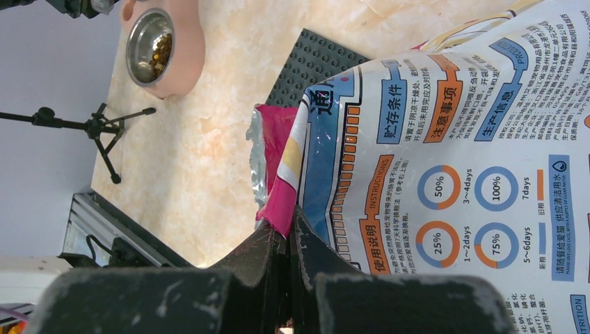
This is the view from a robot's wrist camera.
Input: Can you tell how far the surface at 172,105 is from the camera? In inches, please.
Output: 22.1
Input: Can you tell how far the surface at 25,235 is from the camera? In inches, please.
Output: 26.9
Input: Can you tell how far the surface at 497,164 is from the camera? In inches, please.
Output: 8.1
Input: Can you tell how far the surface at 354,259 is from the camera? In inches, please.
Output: 7.3
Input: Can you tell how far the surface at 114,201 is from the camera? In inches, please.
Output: 25.9
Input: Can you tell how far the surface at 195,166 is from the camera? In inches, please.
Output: 20.8
